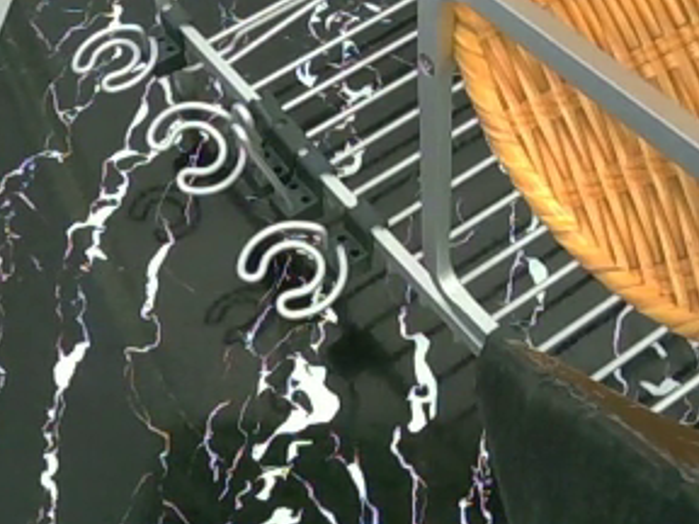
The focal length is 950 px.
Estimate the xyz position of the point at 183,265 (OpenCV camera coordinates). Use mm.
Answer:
(-90, 2, 506)

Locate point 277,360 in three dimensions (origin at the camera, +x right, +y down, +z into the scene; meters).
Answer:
(-0.036, 0.049, 0.472)

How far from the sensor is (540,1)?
26.3 cm

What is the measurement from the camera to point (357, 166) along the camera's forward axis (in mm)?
538

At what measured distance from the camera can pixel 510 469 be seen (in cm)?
14.0

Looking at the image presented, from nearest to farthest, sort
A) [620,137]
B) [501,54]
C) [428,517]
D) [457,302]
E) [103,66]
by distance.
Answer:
1. [620,137]
2. [501,54]
3. [457,302]
4. [428,517]
5. [103,66]

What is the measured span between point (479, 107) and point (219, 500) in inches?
8.96

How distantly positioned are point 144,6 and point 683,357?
0.399m

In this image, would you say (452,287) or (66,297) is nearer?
(452,287)

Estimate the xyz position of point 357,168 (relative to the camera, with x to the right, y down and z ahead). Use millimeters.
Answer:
(4, -53, 537)

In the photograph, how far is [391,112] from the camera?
22.00 inches

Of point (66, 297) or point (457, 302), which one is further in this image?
point (66, 297)

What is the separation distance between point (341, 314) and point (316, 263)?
0.154 feet

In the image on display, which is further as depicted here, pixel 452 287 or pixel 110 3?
pixel 110 3

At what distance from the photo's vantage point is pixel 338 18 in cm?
60.7

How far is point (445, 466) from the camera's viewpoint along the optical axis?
0.438 meters

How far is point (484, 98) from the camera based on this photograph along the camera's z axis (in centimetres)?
29.8

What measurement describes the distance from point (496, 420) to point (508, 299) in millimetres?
345

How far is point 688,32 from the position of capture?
0.761 feet

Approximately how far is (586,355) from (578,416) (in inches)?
14.30

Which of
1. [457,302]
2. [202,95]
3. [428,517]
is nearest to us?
[457,302]

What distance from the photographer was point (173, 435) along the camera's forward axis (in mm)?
451

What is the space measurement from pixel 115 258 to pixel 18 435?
11.1cm
